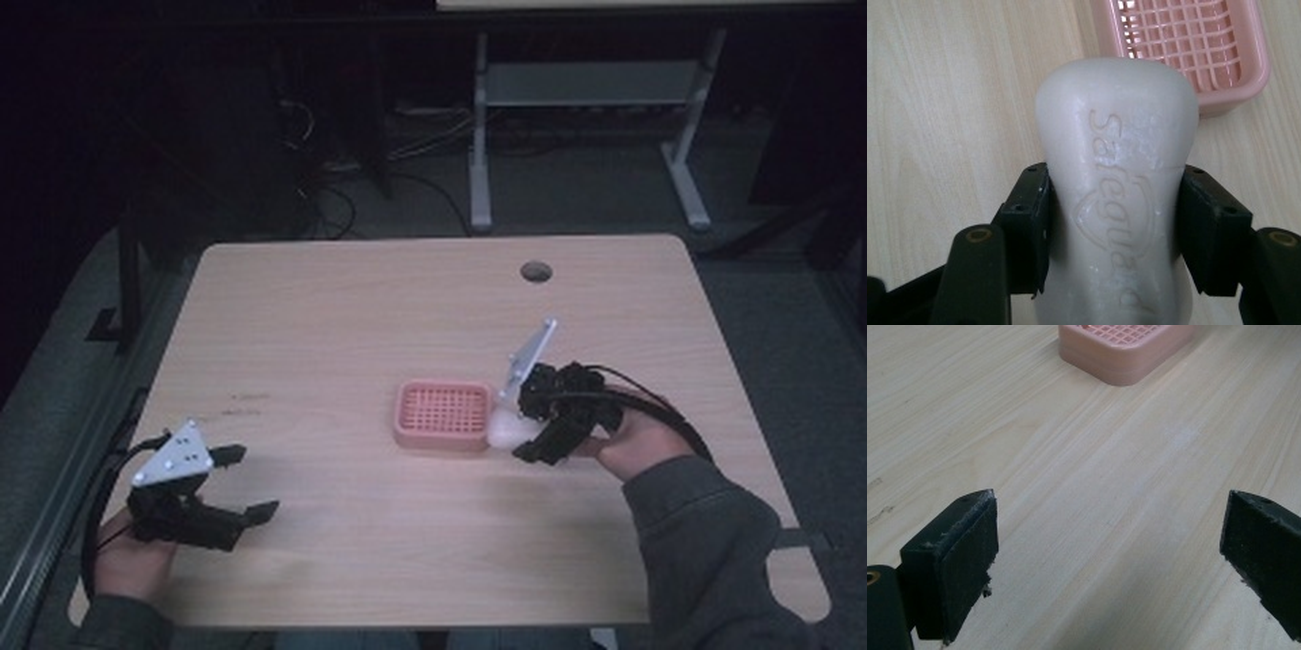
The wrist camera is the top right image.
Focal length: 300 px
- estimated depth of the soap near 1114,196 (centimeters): 7.0
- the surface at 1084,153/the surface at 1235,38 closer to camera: surface at 1084,153
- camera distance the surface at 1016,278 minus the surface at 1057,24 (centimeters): -11.9
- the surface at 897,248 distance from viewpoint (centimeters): 17.3
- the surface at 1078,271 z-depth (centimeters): 7.1
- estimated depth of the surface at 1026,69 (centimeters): 18.6
